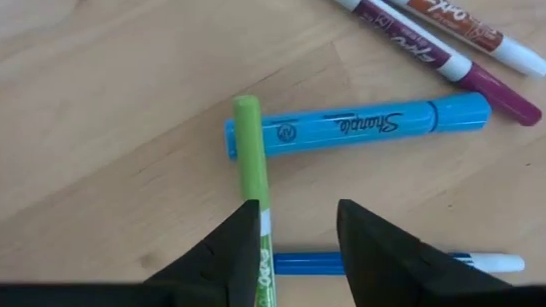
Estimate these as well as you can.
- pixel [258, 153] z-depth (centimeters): 13.0
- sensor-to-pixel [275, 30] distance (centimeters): 14.9
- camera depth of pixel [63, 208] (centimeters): 14.5
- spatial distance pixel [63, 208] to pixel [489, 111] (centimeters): 20.1
